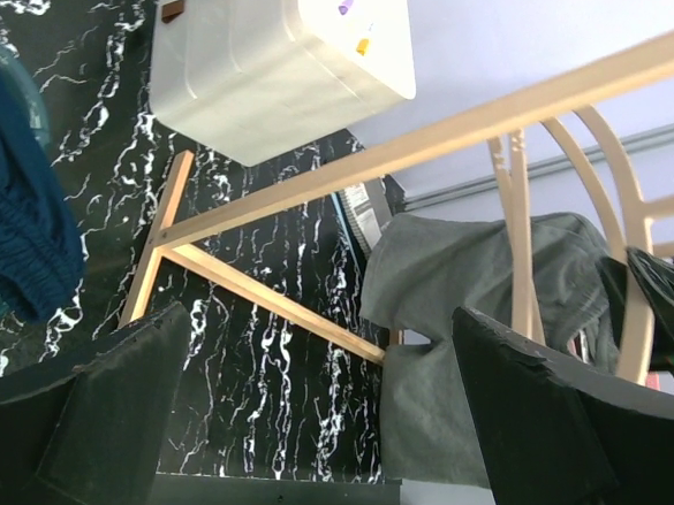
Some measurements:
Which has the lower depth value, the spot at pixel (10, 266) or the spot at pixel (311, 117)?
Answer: the spot at pixel (10, 266)
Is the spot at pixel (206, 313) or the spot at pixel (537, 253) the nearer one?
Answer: the spot at pixel (206, 313)
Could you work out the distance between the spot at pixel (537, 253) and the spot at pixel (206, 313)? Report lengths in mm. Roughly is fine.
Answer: around 522 millimetres
